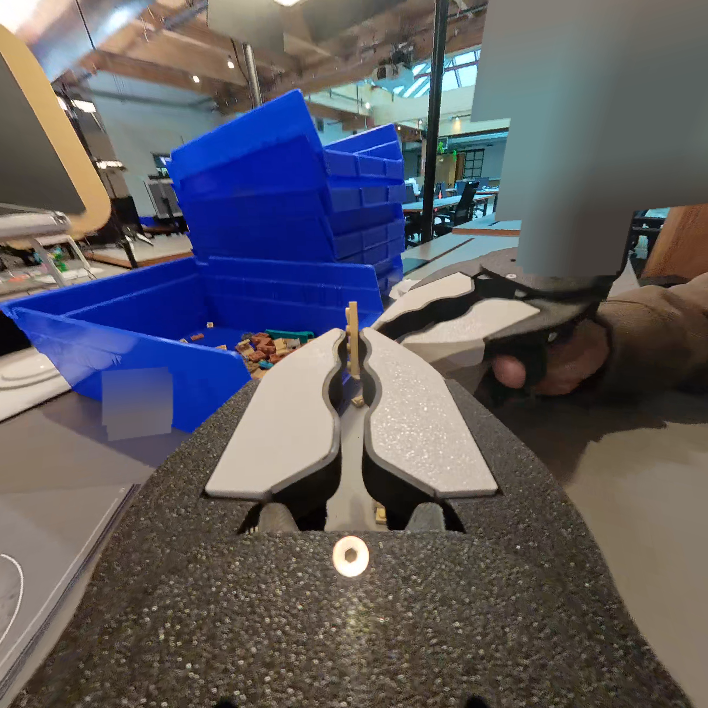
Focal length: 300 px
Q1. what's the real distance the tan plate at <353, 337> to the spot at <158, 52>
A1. 727.6 centimeters

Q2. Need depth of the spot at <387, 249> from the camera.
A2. 45.8 centimeters

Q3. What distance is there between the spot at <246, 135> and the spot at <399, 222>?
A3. 24.1 centimeters

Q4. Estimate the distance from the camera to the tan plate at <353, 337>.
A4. 13.1 centimeters

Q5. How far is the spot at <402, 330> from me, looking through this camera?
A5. 18.9 centimeters

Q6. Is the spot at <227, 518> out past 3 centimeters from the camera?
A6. yes

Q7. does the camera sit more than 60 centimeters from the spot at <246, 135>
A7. no

